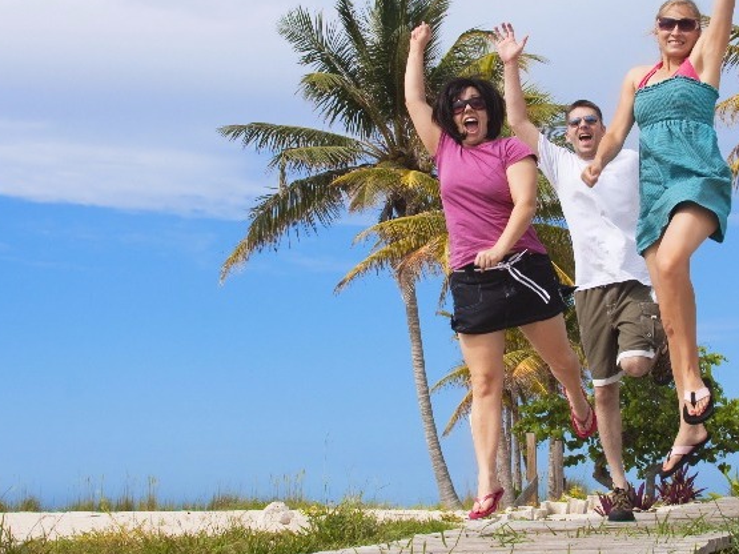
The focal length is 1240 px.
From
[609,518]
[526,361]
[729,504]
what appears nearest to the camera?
[609,518]

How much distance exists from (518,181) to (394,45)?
76.3 ft

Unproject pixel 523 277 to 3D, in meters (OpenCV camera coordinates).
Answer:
(0.83, 0.00, 6.64)

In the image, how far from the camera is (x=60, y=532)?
1136cm

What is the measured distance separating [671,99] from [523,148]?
4.08ft

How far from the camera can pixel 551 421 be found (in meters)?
17.7

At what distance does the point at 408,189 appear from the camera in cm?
2878

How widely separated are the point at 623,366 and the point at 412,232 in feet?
64.1

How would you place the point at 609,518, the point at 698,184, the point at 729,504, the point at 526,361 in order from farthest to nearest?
1. the point at 526,361
2. the point at 729,504
3. the point at 609,518
4. the point at 698,184

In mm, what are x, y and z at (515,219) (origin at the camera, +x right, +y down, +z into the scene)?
(777, -307, 6530)

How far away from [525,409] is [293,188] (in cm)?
1323

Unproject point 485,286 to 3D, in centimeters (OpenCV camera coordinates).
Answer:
(63, 5, 667)

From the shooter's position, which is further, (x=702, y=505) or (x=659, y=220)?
(x=702, y=505)

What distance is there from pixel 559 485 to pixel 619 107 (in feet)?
83.5

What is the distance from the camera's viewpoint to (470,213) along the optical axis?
6.81 meters

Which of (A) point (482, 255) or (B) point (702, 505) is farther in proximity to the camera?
(B) point (702, 505)

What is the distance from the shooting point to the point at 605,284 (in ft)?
22.2

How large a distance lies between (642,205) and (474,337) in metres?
1.36

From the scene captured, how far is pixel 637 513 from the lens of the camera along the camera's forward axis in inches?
290

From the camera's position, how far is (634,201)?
685 cm

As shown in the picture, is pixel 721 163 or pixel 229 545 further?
pixel 229 545

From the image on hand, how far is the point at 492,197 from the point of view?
6.81 metres

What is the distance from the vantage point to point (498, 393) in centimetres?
678
